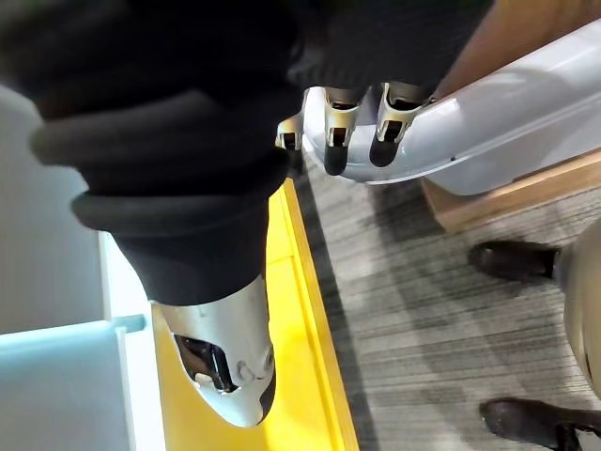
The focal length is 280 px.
Tell me the distance from the camera to pixel [526, 112].
It's 12.1 cm away.
Tell me the distance from the camera to pixel [530, 60].
It's 12.0 cm away.
Tell me the distance from the camera to pixel [358, 381].
It's 65.5 cm away.
